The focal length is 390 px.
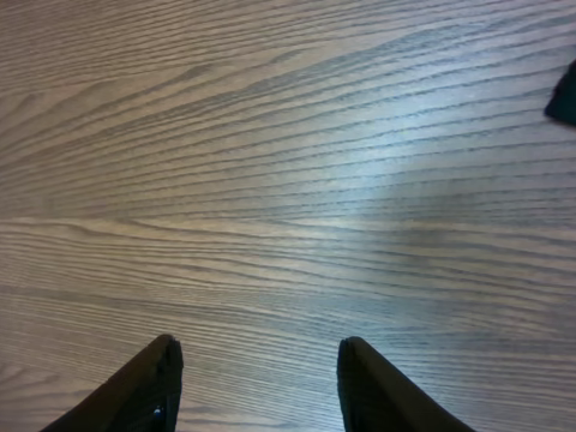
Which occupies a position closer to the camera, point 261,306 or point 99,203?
point 261,306

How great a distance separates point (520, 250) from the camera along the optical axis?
0.248 meters

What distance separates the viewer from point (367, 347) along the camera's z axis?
0.086 meters

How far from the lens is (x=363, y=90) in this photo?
26.3 cm

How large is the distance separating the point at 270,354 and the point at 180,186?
0.153 meters

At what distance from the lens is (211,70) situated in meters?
0.293

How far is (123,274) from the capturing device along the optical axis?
13.49 inches

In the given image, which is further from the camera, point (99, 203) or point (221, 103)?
point (99, 203)

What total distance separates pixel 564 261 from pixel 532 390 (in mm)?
85

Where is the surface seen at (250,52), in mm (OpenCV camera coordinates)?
(-28, -120, 282)

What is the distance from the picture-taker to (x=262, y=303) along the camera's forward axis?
12.01 inches

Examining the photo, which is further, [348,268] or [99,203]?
[99,203]

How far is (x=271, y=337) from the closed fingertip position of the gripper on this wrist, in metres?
0.220

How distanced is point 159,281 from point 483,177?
0.260 meters

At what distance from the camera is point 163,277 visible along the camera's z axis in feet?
1.081

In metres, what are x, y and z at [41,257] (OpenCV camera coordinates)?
(-0.248, 0.042, 0.371)

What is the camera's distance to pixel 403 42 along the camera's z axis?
252mm

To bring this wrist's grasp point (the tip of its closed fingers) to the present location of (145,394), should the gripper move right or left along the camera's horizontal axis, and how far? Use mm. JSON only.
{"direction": "left", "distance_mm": 18}

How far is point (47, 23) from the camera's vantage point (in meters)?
0.333

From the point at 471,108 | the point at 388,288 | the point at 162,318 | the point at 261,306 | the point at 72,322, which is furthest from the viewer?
the point at 72,322

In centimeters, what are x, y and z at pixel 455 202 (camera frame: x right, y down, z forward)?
(10.6, -0.9, 25.5)

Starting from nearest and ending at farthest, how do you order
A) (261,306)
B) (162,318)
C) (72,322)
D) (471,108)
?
(471,108), (261,306), (162,318), (72,322)

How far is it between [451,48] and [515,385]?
21.6 cm

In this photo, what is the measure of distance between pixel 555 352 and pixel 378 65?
0.210 metres

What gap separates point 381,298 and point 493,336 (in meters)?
0.072

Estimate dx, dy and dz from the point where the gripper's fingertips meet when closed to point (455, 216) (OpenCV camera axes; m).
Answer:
(0.114, -0.034, 0.162)

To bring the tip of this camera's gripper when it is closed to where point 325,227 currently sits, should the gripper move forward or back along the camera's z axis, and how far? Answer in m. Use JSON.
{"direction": "forward", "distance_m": 0.188}
